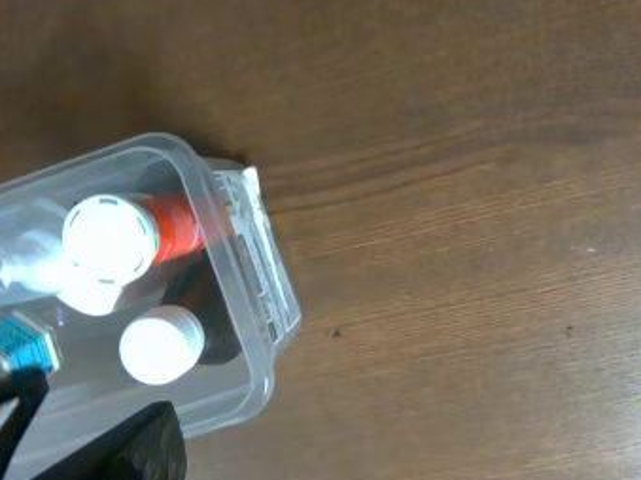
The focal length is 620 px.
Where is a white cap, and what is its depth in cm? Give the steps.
Pixel: (161, 346)
Edge pixels: (144, 316), (182, 374)
Size in pixels = sqrt((182 - 144)^2 + (374 - 316)^2) = 69 px
Physical size: about 2.9 cm
Distance = focal length * physical size / size in pixels = 620 * 2.9 / 69 = 26.1 cm
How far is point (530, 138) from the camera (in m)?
0.343
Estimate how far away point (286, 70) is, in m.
0.354
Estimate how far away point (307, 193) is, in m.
0.359
